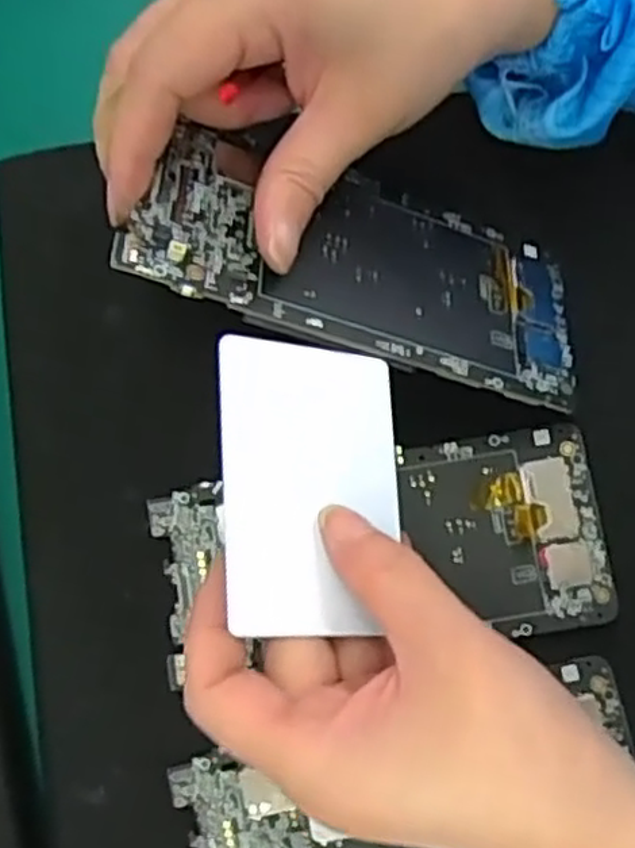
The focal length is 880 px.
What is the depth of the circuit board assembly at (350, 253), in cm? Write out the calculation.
Opposite edges: (115, 230), (575, 396)
True size ≈ 16.0 cm
Apparent size = √((575 − 115)² + (396 − 230)²) = 489 px
Distance from the camera = focal length × true size ÷ apparent size = 880 × 16.0 ÷ 489 = 28.8 cm
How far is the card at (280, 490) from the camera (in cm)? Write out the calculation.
Opposite edges: (303, 346), (314, 639)
True size ≈ 8.5 cm
Apparent size = √((314 − 303)² + (639 − 346)²) = 293 px
Distance from the camera = focal length × true size ÷ apparent size = 880 × 8.5 ÷ 293 = 25.5 cm
